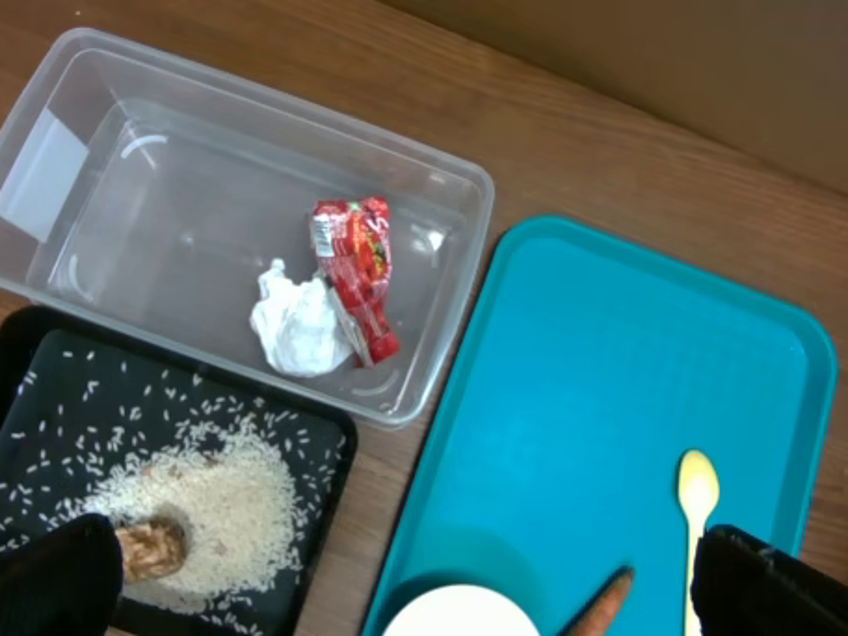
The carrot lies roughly 16 in from the fingertips.
